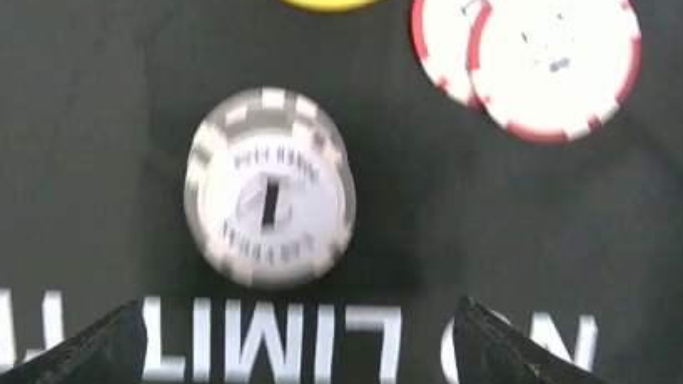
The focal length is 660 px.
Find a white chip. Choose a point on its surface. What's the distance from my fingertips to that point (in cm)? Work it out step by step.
Where the fingertips would meet: at (298, 320), depth ≈ 14.9 cm
White chip: at (556, 37), depth ≈ 15.2 cm
Forward = object depth - fingertip depth = 15.2 - 14.9 = 0.3 cm
Right of the fingertips ≈ 6.0 cm
Down from the fingertips ≈ -6.5 cm
Total distance = sqrt(forward^2 + right^2 + down^2) = sqrt(0.3^2 + 6.0^2 + (-6.5)^2) = 8.9 cm
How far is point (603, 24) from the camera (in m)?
0.151
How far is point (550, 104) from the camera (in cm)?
15.7
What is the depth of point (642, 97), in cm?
16.3
